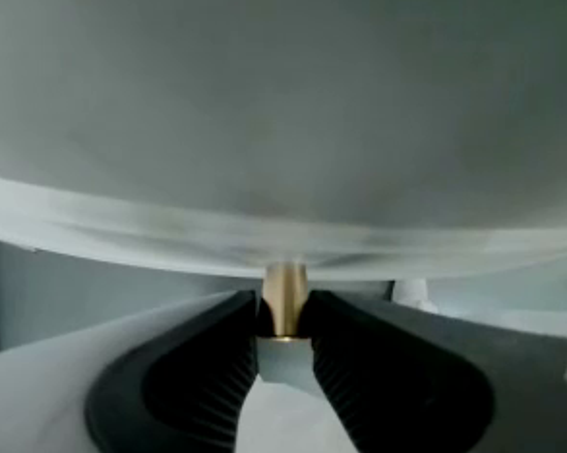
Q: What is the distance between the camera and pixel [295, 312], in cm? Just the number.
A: 11.1
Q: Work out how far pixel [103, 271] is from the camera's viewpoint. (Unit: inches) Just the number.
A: 24.8
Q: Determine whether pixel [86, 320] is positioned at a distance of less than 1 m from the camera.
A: yes
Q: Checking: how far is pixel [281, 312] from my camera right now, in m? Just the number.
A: 0.110
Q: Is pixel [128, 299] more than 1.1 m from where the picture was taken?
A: no
